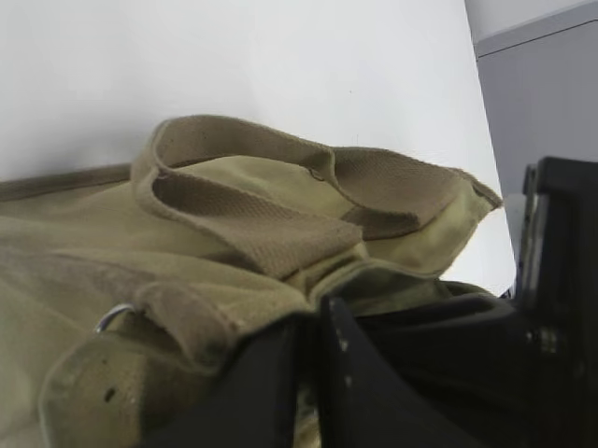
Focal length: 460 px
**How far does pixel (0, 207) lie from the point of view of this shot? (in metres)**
0.260 m

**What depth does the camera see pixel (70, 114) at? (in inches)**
11.5 in

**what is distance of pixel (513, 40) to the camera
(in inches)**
39.2 in

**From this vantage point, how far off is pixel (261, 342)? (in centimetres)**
9.2 cm

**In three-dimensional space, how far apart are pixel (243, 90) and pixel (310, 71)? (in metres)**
0.090 m

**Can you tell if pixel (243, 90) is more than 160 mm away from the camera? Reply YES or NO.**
YES

